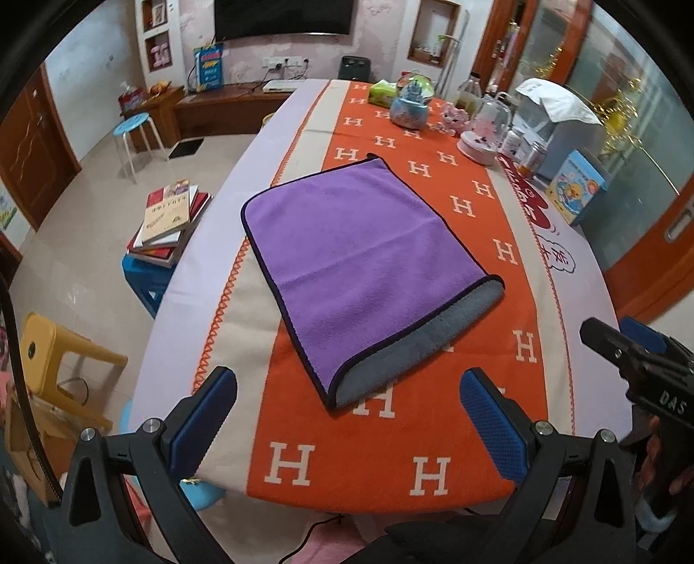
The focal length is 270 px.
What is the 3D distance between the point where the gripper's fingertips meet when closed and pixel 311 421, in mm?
159

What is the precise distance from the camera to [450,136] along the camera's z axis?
609mm

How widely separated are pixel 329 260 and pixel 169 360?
0.784ft

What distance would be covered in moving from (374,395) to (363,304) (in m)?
0.107

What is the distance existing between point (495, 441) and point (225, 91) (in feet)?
8.219

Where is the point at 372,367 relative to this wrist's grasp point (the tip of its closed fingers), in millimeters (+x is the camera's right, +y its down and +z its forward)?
(28, 42, 138)

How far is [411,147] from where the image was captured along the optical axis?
1.752ft

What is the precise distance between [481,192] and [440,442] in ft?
1.577

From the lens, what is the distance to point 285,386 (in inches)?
10.49

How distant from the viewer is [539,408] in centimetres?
27.3

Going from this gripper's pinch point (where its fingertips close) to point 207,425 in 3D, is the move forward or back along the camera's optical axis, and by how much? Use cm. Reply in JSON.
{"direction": "back", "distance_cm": 5.1}

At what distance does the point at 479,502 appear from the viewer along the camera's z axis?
8.46 inches

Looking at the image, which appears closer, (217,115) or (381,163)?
(381,163)

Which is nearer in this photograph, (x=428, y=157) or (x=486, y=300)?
(x=486, y=300)

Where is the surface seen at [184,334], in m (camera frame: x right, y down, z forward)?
(-0.194, 0.049, 0.278)

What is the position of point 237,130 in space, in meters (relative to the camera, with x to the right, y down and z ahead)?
(-0.884, -1.336, 1.763)

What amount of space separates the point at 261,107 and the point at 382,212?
1.885 meters

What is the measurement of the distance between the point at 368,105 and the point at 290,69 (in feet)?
5.457

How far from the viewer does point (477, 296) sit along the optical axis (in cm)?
32.8

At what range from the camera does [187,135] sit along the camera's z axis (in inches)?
68.87

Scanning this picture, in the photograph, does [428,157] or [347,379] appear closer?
[347,379]

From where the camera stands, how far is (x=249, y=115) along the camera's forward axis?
64.84 inches

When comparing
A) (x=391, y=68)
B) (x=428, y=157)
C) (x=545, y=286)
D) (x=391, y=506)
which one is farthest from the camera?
(x=391, y=68)

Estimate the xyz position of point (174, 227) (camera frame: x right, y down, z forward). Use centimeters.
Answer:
(-44.3, -17.1, 57.4)

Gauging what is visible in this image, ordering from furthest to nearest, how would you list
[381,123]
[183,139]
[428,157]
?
1. [183,139]
2. [381,123]
3. [428,157]

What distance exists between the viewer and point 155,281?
63.6 cm

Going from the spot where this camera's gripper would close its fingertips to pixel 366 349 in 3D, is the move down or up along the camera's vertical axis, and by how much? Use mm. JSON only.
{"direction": "down", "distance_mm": 22}
